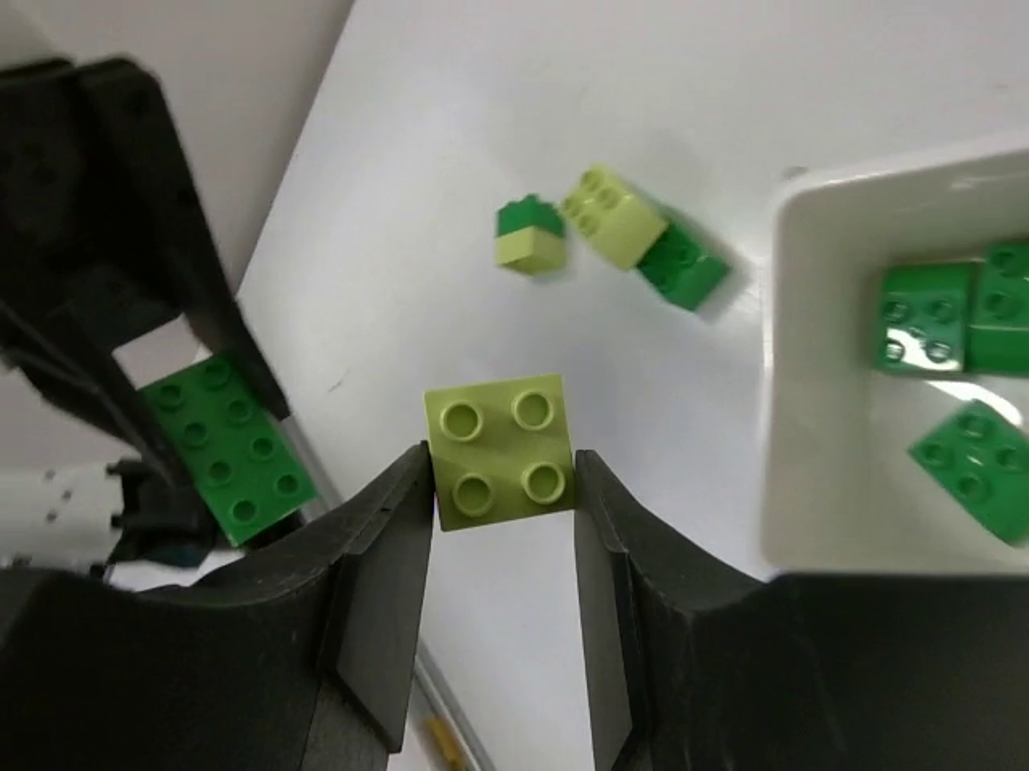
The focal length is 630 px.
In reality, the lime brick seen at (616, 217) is 32 millimeters wide.
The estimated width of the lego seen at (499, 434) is 30 millimeters.
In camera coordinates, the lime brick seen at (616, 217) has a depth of 303 millimeters.
